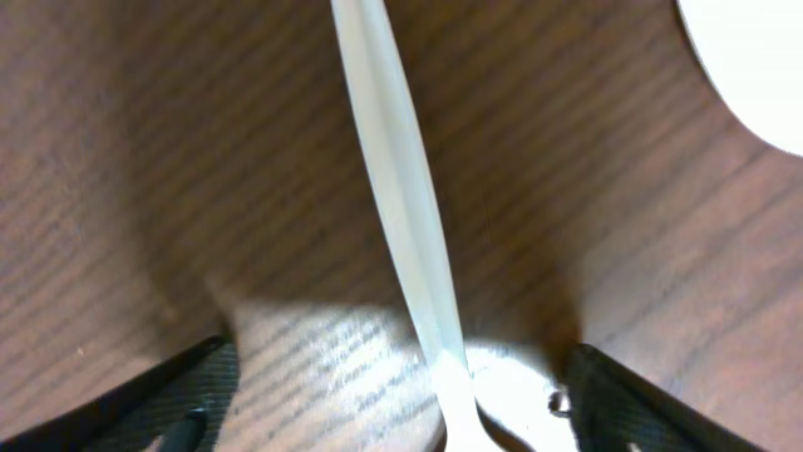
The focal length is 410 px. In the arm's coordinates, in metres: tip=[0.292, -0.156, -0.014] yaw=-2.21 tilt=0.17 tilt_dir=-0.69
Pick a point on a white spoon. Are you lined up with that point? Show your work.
White spoon: at (392, 143)
Where the gripper would land: (396, 370)
Error right in the image ≈ -0.001 m
Error up in the image ≈ 0.053 m
Image right, in the arm's axes = (cos(yaw), sin(yaw)) = (cos(-2.21), sin(-2.21)) = (-0.597, -0.803)
Image up, in the arm's axes = (-sin(yaw), cos(yaw)) = (0.803, -0.597)
Move = error right * image right + error up * image up = -0.001 * (-0.597, -0.803) + 0.053 * (0.803, -0.597) = (0.043, -0.031) m
Goal = tip + move = (0.292, -0.156) + (0.043, -0.031) = (0.335, -0.187) m
Length of the move = sqrt(0.043^2 + (-0.031)^2) = 0.053 m
Lined up (within 0.02 m)? 0.053 >= 0.02, so no
